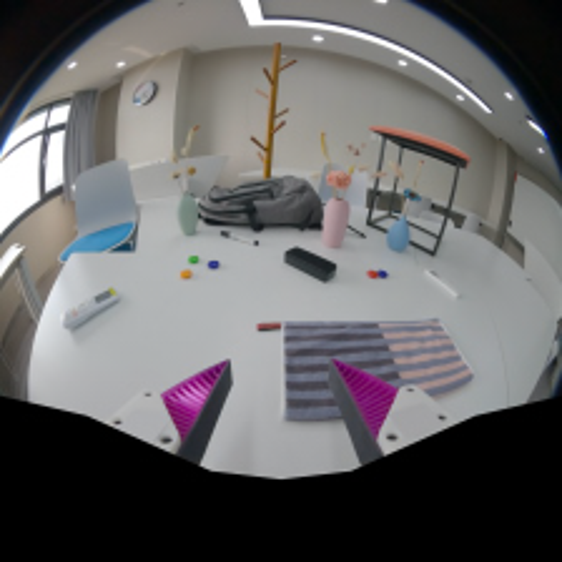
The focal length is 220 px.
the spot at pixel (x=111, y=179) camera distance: 0.81 m.
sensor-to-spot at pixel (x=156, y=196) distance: 1.44 m.
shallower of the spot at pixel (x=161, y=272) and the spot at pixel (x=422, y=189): The spot at pixel (x=161, y=272).
